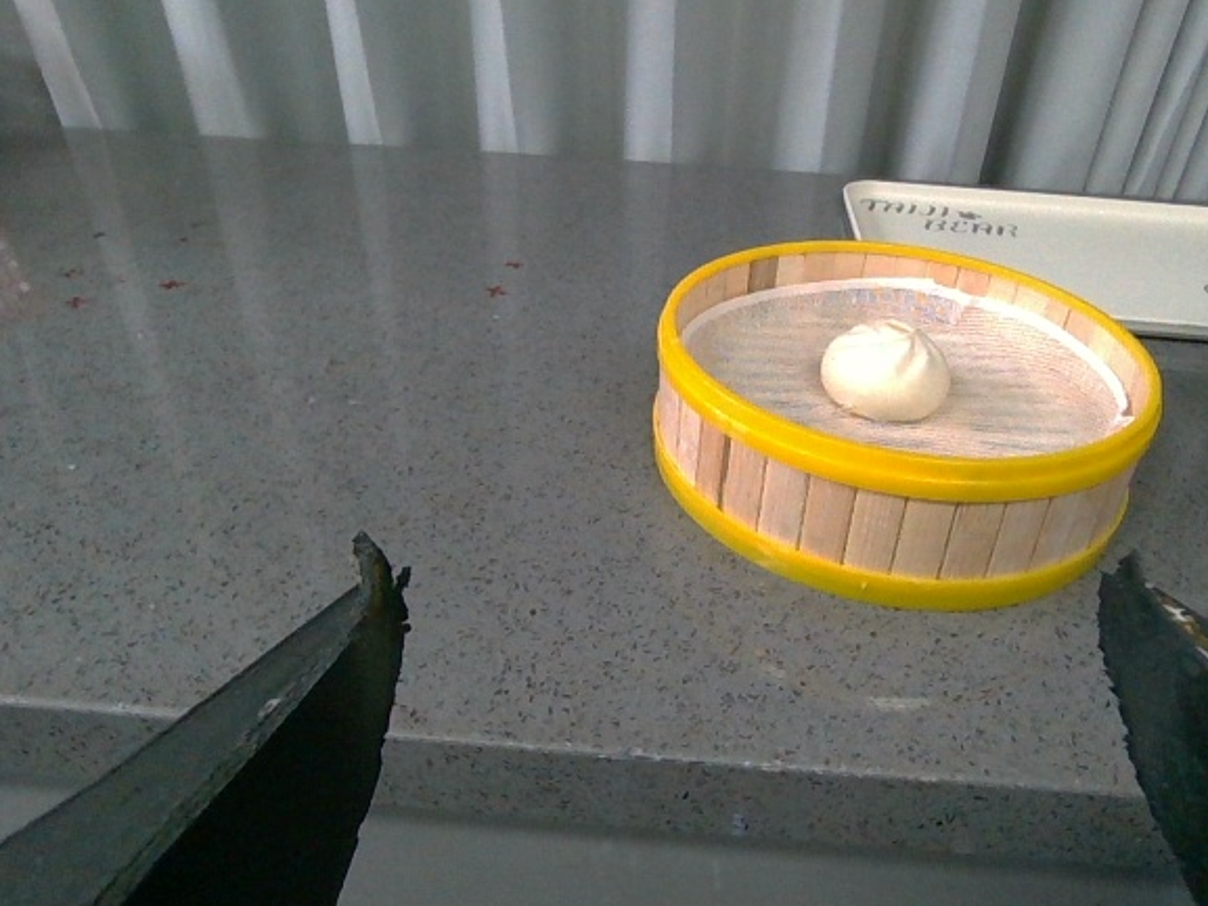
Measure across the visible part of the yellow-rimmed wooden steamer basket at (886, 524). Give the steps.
Real size ≈ 18.5 cm
Edges: (661, 377), (1133, 472)
Size in the image = √((1133 − 661)² + (472 − 377)²) = 481 px
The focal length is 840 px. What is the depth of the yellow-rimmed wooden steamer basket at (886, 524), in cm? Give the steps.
Depth = focal length × real size / size in the image = 840 × 18.5 / 481 = 32.3 cm
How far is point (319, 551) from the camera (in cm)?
32.8
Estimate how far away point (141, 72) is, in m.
0.841
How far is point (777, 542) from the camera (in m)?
0.319
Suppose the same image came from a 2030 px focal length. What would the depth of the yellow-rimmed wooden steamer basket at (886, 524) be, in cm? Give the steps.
Depth = focal length × real size / size in the image = 2030 × 18.5 / 481 = 78.1 cm
